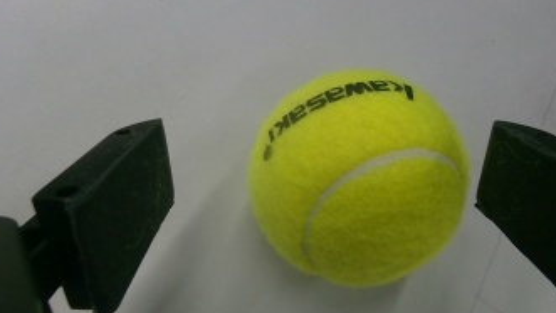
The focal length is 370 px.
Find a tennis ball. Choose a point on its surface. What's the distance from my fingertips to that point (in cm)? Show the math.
Where the fingertips would meet: at (318, 154), depth ~ 10.8 cm
Tennis ball: at (358, 174), depth ~ 8.7 cm
Ahead = object depth - fingertip depth = 8.7 - 10.8 = -2.1 cm
Right of the fingertips ~ 0.9 cm
Down from the fingertips ~ 0.6 cm
Straight-line distance = sqrt(ahead**2 + right**2 + down**2) = sqrt((-2.1)**2 + 0.9**2 + 0.6**2) = 2.4 cm
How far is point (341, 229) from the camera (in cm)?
8.9
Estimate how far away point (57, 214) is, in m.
0.061
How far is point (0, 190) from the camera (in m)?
0.125
